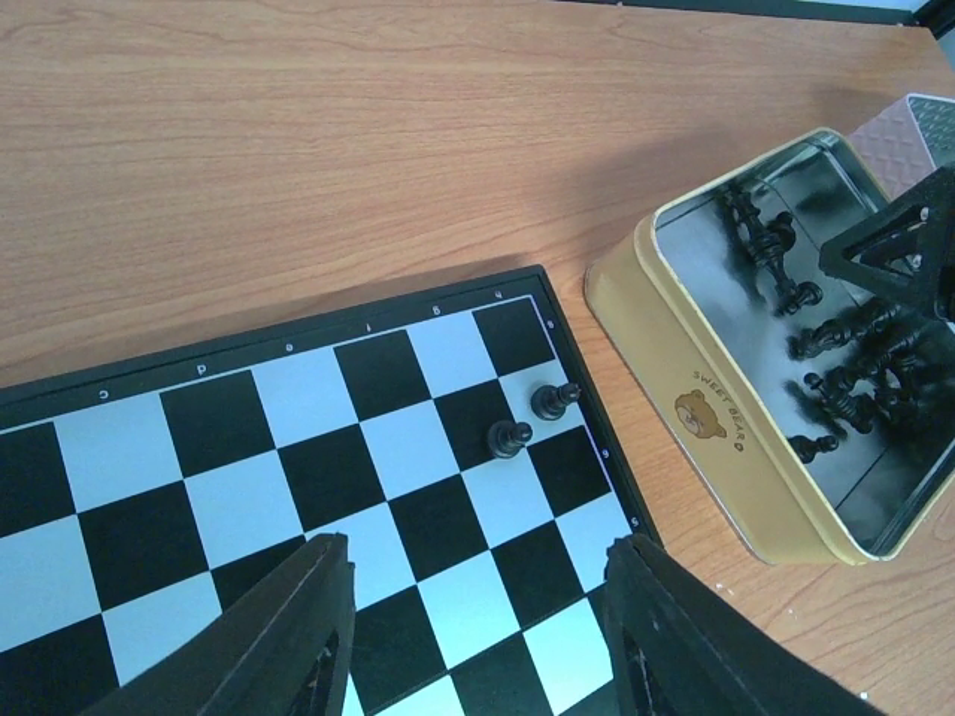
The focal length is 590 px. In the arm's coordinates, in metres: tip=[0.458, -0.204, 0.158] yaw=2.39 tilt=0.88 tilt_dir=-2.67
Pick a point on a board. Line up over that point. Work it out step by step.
Board: at (164, 476)
Where the gripper would land: (339, 584)
Offset right in the picture ~ -0.063 m
Offset up in the picture ~ 0.034 m
Picture right, in the arm's axes = (cos(yaw), sin(yaw)) = (cos(2.39), sin(2.39)) = (-0.731, 0.683)
Picture up, in the arm's axes = (-sin(yaw), cos(yaw)) = (-0.683, -0.731)
Move = offset right * picture right + offset up * picture up = -0.063 * (-0.731, 0.683) + 0.034 * (-0.683, -0.731) = (0.023, -0.068) m
New position = tip + move = (0.458, -0.204) + (0.023, -0.068) = (0.481, -0.272) m
Length of the move = sqrt(0.023**2 + (-0.068)**2) = 0.072 m
Lined up already (within 0.02 m)? 0.072 >= 0.02, so no
